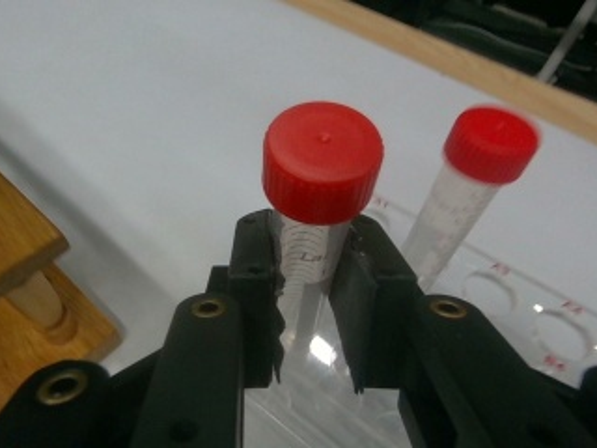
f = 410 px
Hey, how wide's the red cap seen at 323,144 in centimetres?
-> 1.6 cm.
